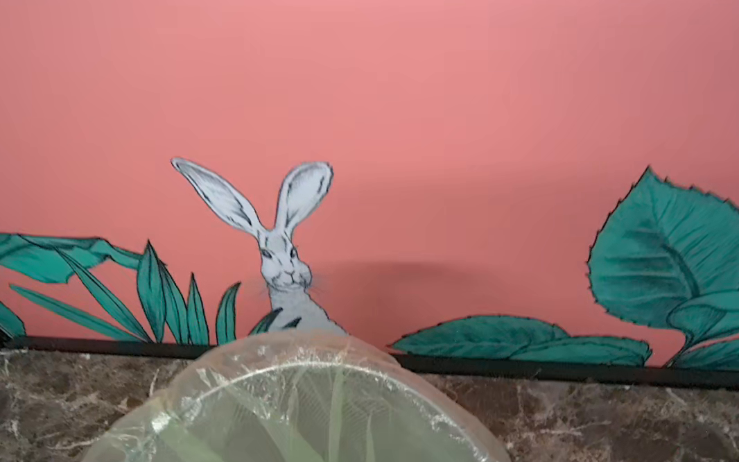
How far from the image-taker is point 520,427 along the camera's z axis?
1.763 feet

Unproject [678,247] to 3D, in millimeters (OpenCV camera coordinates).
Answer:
(312, 19, 472)

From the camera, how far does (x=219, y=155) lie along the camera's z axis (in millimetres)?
487

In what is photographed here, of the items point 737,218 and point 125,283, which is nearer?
point 737,218

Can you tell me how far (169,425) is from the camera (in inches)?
11.17

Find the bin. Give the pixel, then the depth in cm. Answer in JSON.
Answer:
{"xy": [287, 370], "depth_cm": 31.4}

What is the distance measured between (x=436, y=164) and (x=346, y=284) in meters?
0.195

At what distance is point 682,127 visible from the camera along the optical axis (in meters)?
0.398

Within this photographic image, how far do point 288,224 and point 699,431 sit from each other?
0.518m

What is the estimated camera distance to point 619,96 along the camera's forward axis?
15.39 inches

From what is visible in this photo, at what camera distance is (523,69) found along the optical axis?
15.39 inches

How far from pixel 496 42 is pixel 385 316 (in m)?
0.338

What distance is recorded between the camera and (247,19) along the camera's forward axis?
0.400 meters

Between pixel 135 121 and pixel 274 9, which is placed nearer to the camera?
pixel 274 9

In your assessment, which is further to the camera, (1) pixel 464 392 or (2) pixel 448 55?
(1) pixel 464 392

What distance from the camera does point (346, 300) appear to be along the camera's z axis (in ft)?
1.968

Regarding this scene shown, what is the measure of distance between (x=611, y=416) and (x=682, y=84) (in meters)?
0.351

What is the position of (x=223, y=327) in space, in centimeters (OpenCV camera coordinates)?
(-21.3, 13.5, 67.2)
